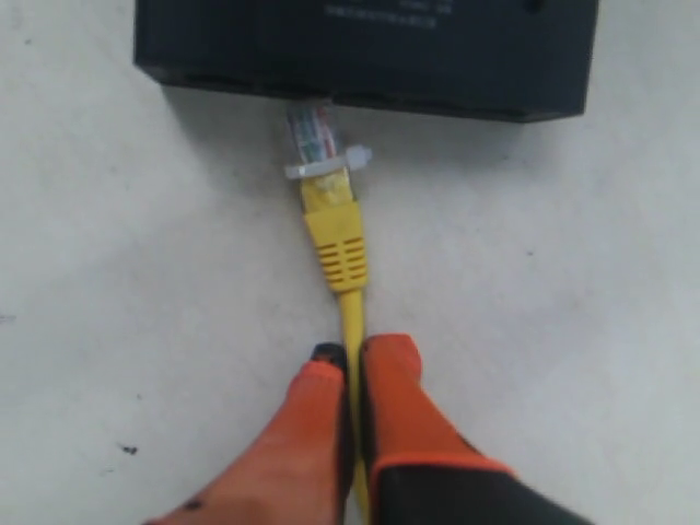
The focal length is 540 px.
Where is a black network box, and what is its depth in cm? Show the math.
Position in the image: (477, 59)
Opposite edges: (136, 60), (590, 60)
Size in pixels = 590 − 136 = 454 px
True size ≈ 8.2 cm
Distance from the camera = focal length × true size ÷ size in pixels = 540 × 8.2 ÷ 454 = 9.8 cm
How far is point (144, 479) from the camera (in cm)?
12.3
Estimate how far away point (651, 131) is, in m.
0.131
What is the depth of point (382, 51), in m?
0.095
